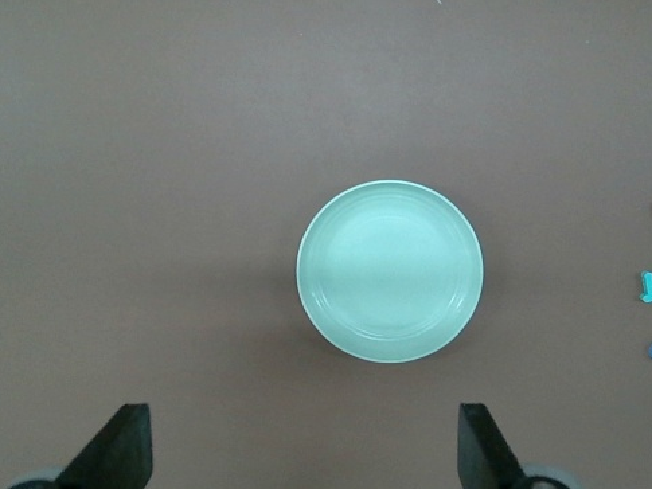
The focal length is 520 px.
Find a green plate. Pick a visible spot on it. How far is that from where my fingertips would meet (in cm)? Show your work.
Where the fingertips would meet: pixel (306, 414), depth: about 16.4 cm
Green plate: pixel (390, 265), depth: about 57.2 cm
Forward = object depth - fingertip depth = 57.2 - 16.4 = 40.8 cm
Right of the fingertips: about 6.7 cm
Down from the fingertips: about -1.0 cm
Distance = sqrt(forward^2 + right^2 + down^2) = sqrt(40.8^2 + 6.7^2 + (-1.0)^2) = 41.4 cm
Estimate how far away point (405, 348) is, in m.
0.566
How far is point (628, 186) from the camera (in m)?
0.560
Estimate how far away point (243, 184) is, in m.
0.573
